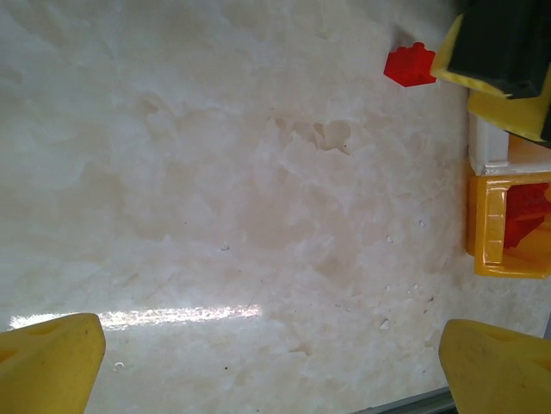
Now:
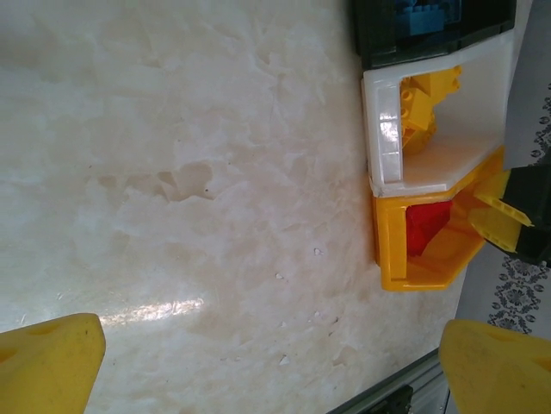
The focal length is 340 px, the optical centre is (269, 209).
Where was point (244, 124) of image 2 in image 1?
[377, 95]
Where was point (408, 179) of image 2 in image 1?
[513, 160]
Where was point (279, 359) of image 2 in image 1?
[380, 322]
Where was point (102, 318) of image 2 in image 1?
[260, 237]
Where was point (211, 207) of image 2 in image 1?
[346, 161]
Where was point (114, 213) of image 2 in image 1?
[281, 150]
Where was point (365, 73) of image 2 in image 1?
hidden
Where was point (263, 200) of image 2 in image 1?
[385, 165]
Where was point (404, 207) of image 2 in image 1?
[505, 188]
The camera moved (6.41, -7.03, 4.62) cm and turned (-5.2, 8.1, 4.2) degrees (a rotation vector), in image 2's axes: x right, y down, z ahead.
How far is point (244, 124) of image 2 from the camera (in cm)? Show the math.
In image 1: (377, 95)
Lens distortion: small
With the camera's turn undone = (377, 95) rotated by (5.2, -8.1, -4.2) degrees = (319, 58)
Disparity in x = 319 - 244 = 75 px
Pixels from centre = 319 - 269 = 50 px
Depth = (focal length * move right - pixels from centre * move ahead) / disparity = (340 * 6.41 - 50 * 4.62) / 75 = (2179.4 - 231) / 75 = 1948.4 / 75 = 26.0 cm
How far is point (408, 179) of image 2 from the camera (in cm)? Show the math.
In image 1: (513, 160)
Lens distortion: small
With the camera's turn undone = (513, 160) rotated by (5.2, -8.1, -4.2) degrees = (445, 118)
Disparity in y = 118 - 179 = -61 px
Pixels from centre = 118 - 209 = -91 px
Depth = (focal length * move down - pixels from centre * move ahead) / disparity = (340 * (-7.03) - (-91) * 4.62) / (-61) = (-2390.2 - (-420.42)) / (-61) = -1969.78 / (-61) = 32.3 cm
